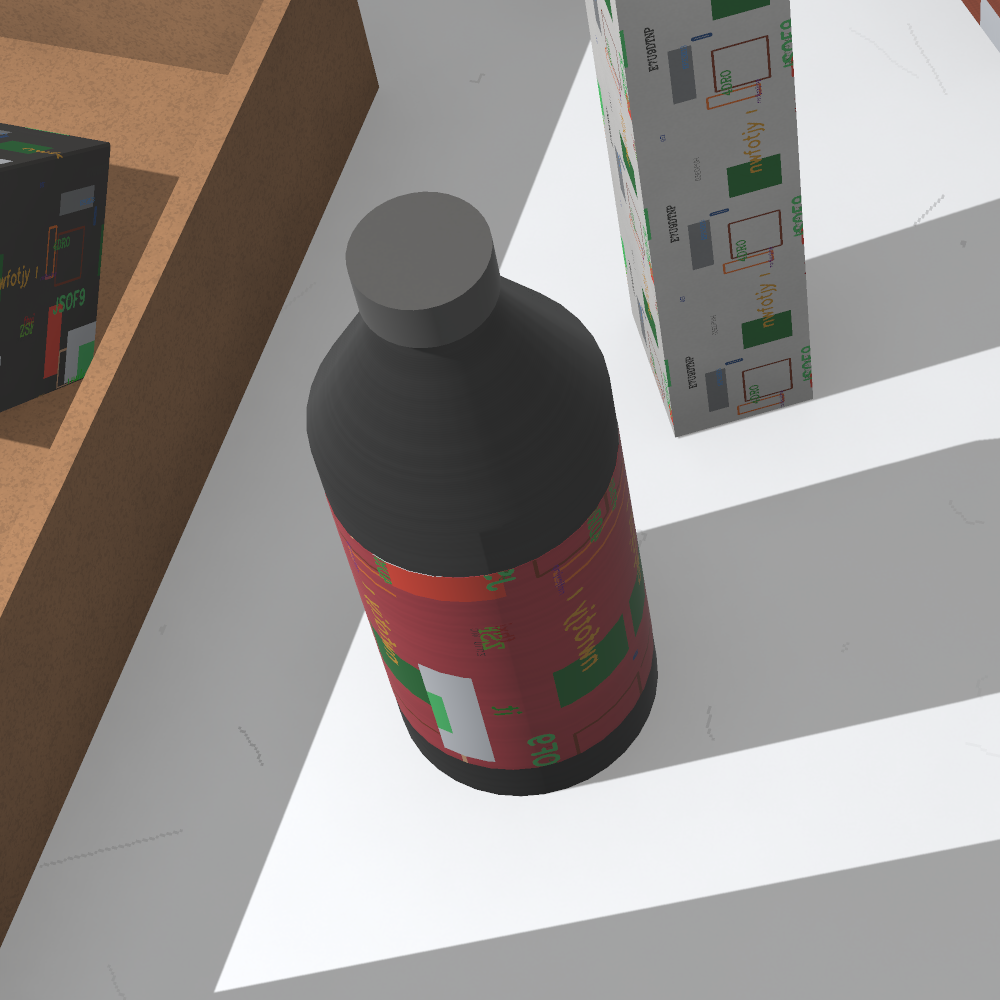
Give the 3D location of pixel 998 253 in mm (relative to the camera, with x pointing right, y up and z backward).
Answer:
(138, 68, -751)

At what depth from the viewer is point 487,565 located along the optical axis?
58.7cm

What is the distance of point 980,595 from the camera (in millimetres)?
695

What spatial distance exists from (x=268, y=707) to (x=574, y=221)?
172mm

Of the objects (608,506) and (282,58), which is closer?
(608,506)

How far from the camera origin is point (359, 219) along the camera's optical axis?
0.787 metres

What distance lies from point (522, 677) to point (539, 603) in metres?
0.030

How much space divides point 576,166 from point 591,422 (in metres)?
0.221

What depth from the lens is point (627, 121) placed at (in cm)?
63.1

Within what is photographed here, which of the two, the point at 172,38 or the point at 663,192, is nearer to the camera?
the point at 663,192

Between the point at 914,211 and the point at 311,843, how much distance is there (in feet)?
0.812

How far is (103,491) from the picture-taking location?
0.682 m

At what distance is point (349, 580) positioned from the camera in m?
0.722

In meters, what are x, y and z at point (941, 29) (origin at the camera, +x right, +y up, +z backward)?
(0.129, 0.138, -0.797)

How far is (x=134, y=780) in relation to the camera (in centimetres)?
69.8

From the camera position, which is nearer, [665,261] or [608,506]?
[608,506]

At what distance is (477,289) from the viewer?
1.784 ft
